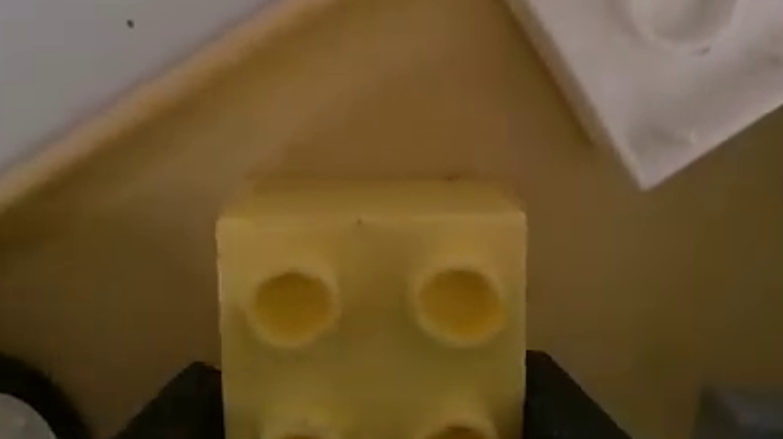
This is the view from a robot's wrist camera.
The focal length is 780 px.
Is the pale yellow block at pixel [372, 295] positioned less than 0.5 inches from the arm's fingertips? No.
